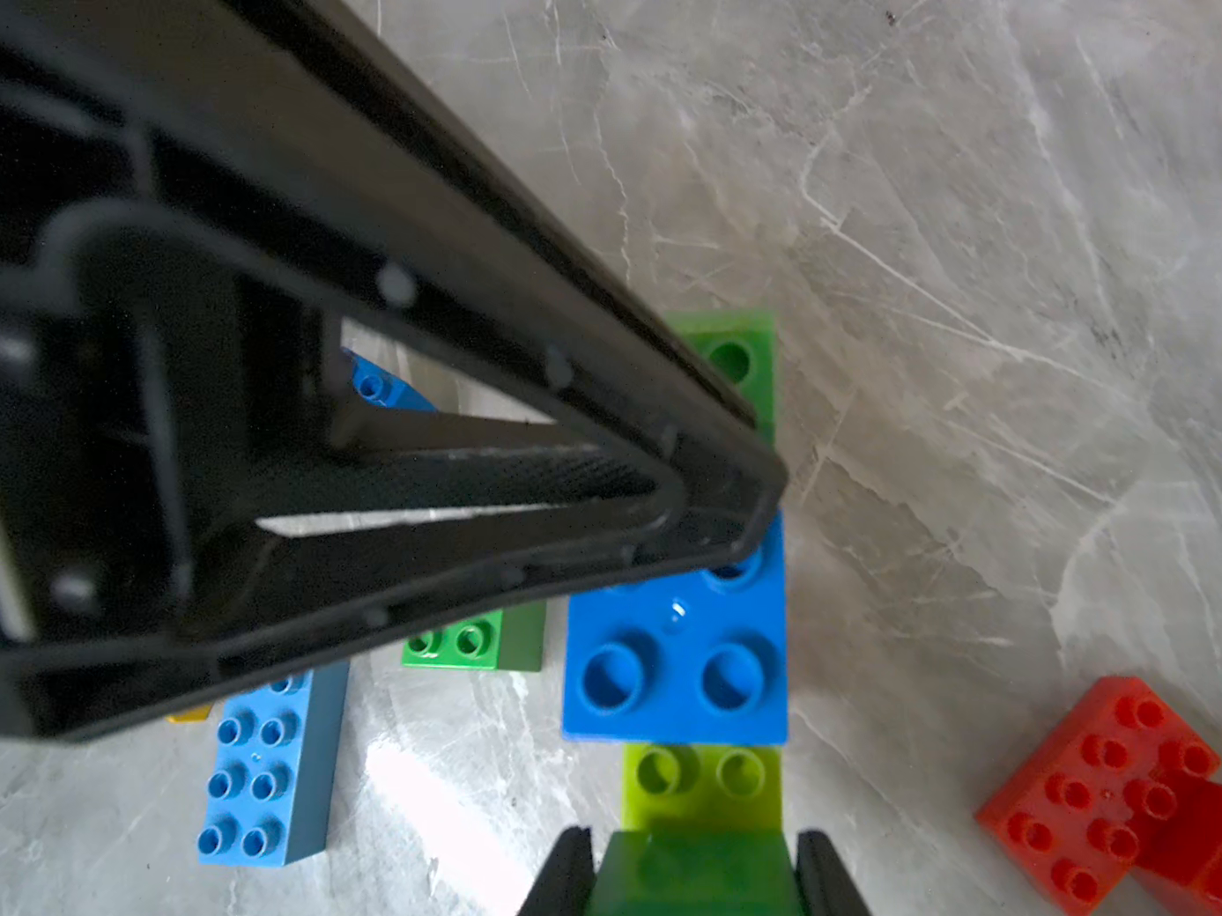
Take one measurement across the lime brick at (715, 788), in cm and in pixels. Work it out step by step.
Actual span ≈ 2.8 cm
Edges: (623, 787), (781, 790)
Span in the image = √((781 − 623)² + (790 − 787)²) = 158 px
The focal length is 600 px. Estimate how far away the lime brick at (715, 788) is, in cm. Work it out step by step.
Distance = focal length × actual span / span in the image = 600 × 2.8 / 158 = 10.6 cm
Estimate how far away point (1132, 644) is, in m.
0.203
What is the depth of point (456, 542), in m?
0.070
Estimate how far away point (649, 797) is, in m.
0.104
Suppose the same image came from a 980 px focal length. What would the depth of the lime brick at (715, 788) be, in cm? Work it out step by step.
Distance = focal length × actual span / span in the image = 980 × 2.8 / 158 = 17.4 cm
